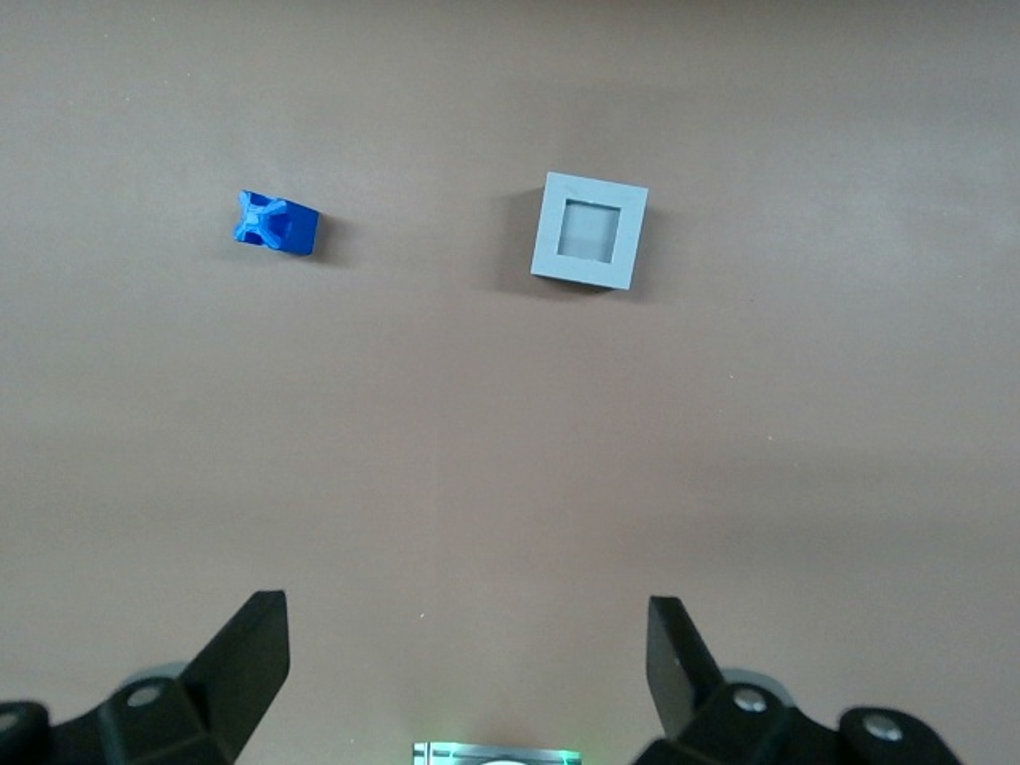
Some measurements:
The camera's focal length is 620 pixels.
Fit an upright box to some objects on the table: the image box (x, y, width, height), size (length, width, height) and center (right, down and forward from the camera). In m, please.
blue plastic block: [234, 190, 85, 65], [0.046, 0.045, 0.089], [-0.217, -0.148, 0.584] m

